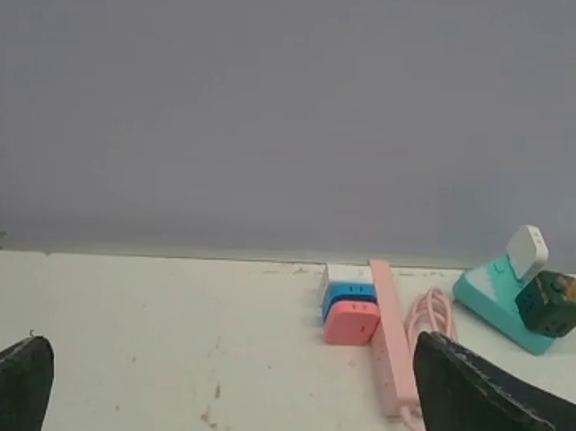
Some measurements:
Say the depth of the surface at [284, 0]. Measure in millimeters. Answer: Its depth is about 624 millimeters.
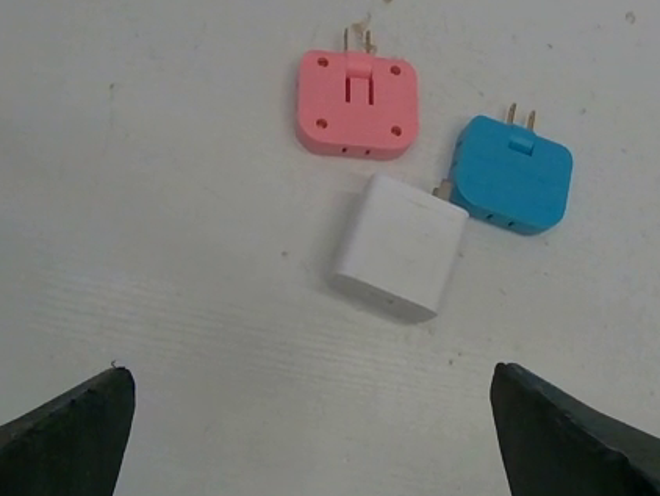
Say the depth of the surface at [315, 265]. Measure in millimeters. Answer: Its depth is about 311 millimeters.
